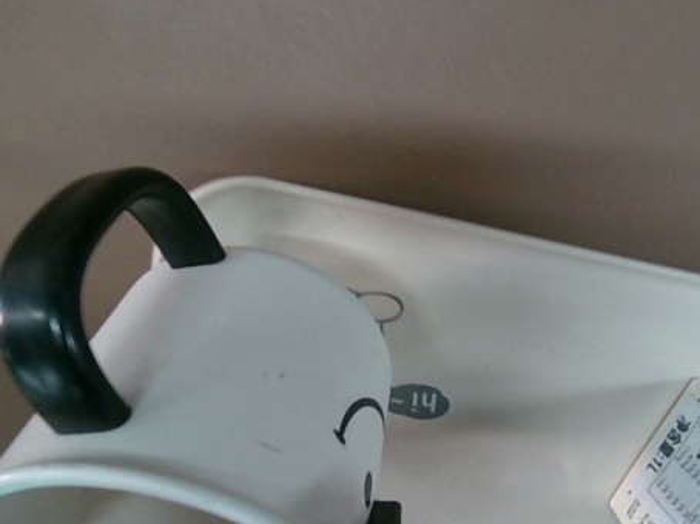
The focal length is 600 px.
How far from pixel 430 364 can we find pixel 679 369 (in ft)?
0.343

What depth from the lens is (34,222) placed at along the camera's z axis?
10.1 cm

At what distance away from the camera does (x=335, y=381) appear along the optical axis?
0.139 meters

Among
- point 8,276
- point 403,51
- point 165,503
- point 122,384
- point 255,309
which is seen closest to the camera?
point 8,276

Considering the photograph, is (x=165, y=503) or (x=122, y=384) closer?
(x=122, y=384)

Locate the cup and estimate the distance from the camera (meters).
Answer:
(196, 413), 0.114 meters

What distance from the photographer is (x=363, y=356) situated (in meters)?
0.153

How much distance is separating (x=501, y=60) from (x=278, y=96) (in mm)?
76

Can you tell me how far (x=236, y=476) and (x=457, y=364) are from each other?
5.64 inches

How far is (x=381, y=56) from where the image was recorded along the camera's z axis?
20.4 centimetres

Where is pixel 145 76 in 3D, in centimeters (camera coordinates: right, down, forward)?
(-6.7, -6.1, 20.8)

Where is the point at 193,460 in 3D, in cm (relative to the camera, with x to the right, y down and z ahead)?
(-2.8, 3.6, 10.7)

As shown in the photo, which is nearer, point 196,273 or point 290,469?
point 290,469

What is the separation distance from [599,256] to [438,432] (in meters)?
0.097

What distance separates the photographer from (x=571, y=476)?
0.252 m

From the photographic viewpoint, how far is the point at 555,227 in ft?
0.723

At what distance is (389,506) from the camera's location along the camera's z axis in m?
0.152

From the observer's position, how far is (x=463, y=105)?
208mm
